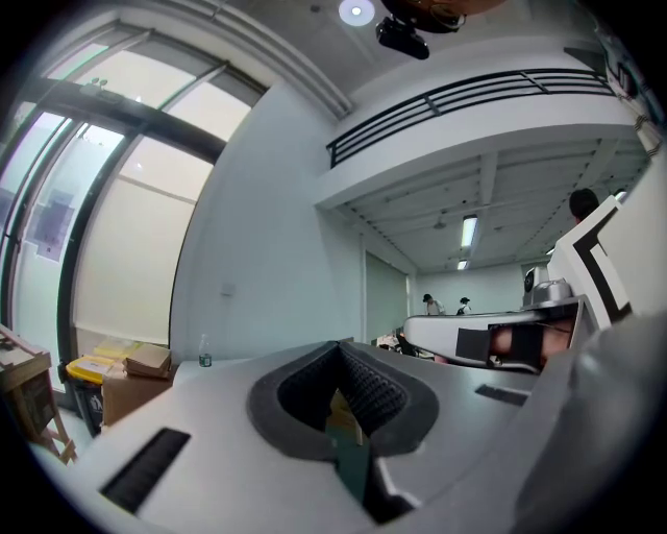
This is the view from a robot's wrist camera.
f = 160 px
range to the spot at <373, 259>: 335.2 cm.
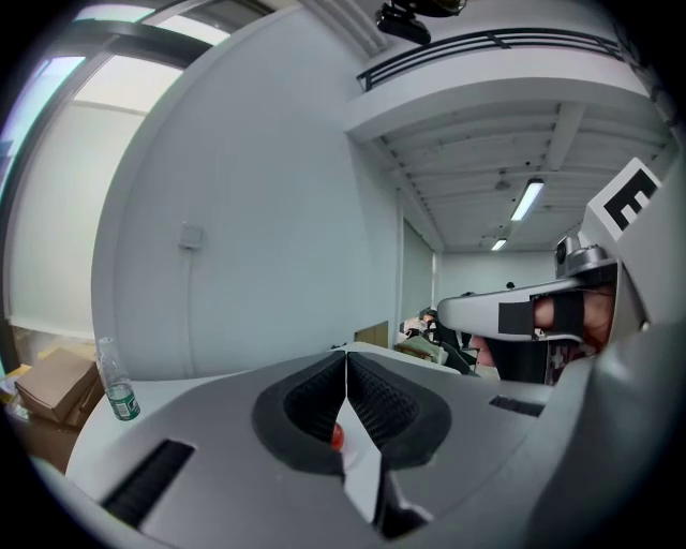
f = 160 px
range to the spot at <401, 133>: 125.7 cm.
